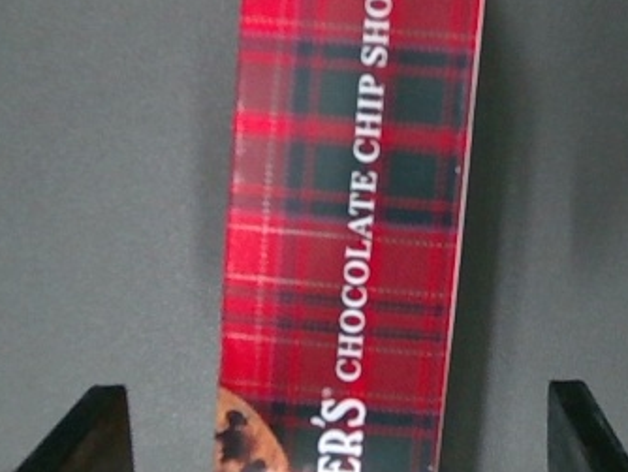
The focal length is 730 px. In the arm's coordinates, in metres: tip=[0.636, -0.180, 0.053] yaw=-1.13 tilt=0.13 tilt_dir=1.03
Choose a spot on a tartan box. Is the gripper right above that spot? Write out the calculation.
Tartan box: at (354, 145)
Where the gripper would land: (333, 386)
Offset right in the picture ~ 0.010 m
Offset up in the picture ~ 0.056 m
Picture right, in the arm's axes = (cos(yaw), sin(yaw)) = (cos(-1.13), sin(-1.13)) = (0.427, -0.904)
Picture up, in the arm's axes = (-sin(yaw), cos(yaw)) = (0.904, 0.427)
Move = offset right * picture right + offset up * picture up = 0.010 * (0.427, -0.904) + 0.056 * (0.904, 0.427) = (0.055, 0.015) m
New position = tip + move = (0.636, -0.180) + (0.055, 0.015) = (0.691, -0.165) m
Distance to move = sqrt(0.055**2 + 0.015**2) = 0.057 m
Lined up (within 0.02 m)? 0.057 >= 0.02, so no
